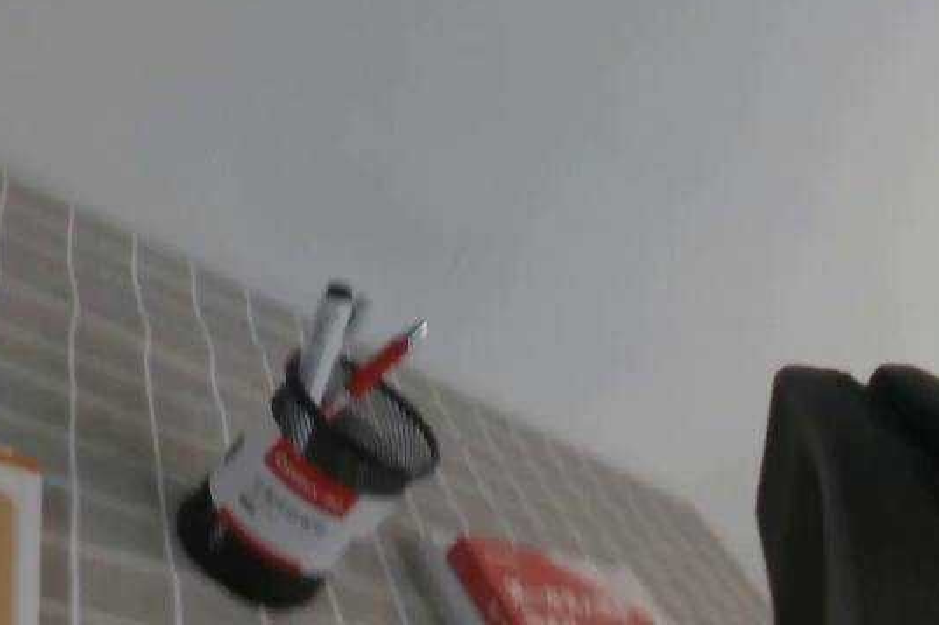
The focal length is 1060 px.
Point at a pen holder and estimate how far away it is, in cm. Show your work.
Pixel: (291, 494)
Edge pixels: (229, 588), (385, 383)
Span in pixels = sqrt((385 - 229)**2 + (588 - 383)**2) = 258 px
Real span ~ 11.9 cm
Depth = focal length * real span / span in pixels = 1060 * 11.9 / 258 = 48.9 cm
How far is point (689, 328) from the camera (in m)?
1.015
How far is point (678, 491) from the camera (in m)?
1.092
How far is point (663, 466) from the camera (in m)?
1.080
